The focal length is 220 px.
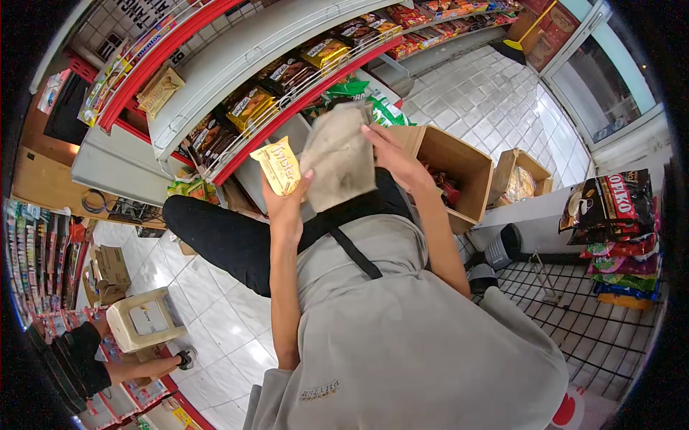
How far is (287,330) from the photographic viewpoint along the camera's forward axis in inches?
15.86

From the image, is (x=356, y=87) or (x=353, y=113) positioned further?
(x=356, y=87)

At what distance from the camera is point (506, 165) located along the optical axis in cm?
84.9

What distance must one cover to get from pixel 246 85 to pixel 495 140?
1525mm

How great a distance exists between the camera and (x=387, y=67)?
120.4cm

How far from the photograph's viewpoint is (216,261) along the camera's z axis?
19.34 inches

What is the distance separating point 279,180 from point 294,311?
0.876 ft

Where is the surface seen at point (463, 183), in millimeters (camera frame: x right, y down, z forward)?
(518, -130, 844)

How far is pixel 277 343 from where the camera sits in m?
0.411

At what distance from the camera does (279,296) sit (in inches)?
15.95

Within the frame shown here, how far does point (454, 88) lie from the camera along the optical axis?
4.296 feet

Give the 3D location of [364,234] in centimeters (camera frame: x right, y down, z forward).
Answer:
(4.6, 4.4, 45.5)

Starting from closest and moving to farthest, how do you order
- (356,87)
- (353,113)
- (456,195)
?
(353,113)
(356,87)
(456,195)

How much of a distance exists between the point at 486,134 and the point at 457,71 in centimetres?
60.4

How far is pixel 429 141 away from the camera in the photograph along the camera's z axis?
0.830m

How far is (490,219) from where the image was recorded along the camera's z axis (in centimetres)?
86.3

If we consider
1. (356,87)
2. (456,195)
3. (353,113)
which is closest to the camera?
(353,113)

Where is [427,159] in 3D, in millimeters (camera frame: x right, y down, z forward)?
(378, -242, 918)

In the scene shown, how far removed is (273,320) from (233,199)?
667mm

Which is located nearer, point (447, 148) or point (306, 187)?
point (306, 187)

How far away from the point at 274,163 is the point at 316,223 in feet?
0.722

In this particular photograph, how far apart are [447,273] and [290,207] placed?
319mm
